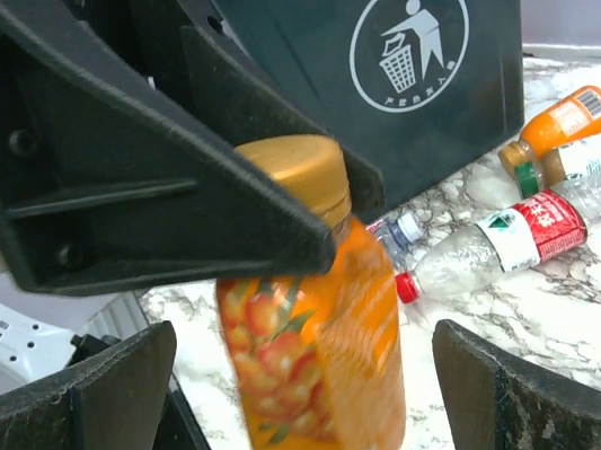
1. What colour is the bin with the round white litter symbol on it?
The bin is dark grey.
2. How far is the fingertip position from the hanging orange bottle @ (316, 372)? Give it in centimeters. Digits only.
3.1
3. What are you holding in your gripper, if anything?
I'm holding an orange bottle with pictures of red fruit on it.
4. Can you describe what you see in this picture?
My black gripper is holding an orange bottle above a marble-patterned surface, with a dark bin bearing a white litter symbol and several other plastic bottles lying nearby.
